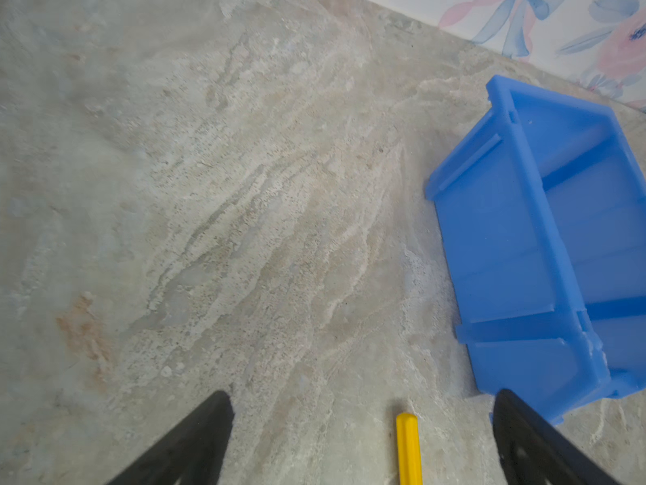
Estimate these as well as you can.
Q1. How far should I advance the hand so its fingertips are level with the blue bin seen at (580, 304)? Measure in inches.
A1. 2.5 in.

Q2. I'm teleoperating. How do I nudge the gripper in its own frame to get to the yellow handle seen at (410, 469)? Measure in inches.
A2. Right: 1.4 in, down: 5.2 in, forward: 1.8 in.

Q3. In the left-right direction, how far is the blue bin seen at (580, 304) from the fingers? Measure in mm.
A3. Right: 127 mm.

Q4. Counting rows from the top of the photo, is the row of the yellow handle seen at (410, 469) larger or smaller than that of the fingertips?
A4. Larger.

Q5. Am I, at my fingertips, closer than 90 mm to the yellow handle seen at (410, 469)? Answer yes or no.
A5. No.

